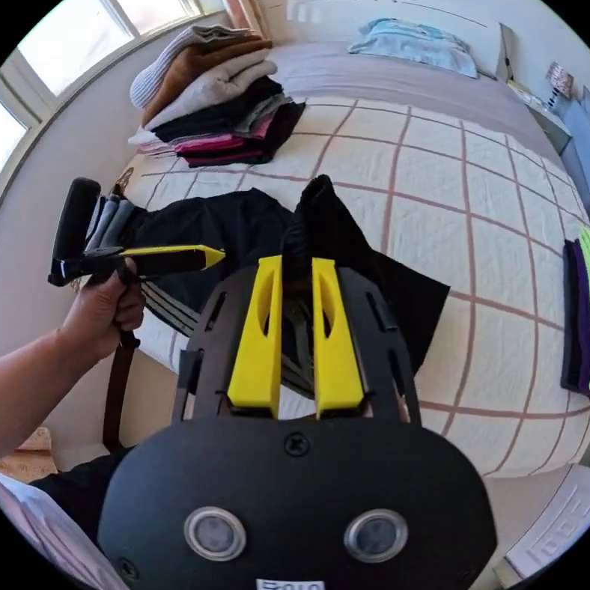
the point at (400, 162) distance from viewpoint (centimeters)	40.7
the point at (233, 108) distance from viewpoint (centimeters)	34.1
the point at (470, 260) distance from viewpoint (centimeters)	31.5
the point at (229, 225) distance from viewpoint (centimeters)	41.7
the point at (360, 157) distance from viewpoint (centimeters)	43.4
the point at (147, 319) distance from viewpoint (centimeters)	43.5
